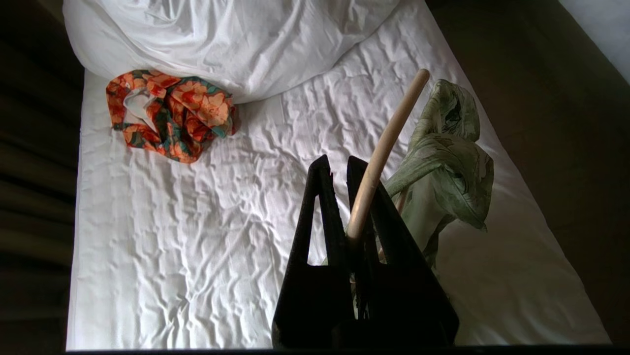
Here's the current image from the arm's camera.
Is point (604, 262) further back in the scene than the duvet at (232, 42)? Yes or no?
Yes
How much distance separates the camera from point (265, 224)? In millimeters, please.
786 mm
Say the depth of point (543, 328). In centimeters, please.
58.2 cm
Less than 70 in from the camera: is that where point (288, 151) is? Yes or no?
Yes
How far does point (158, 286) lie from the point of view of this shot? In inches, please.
31.1 in
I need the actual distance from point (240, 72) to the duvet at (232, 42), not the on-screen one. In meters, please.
0.075 m
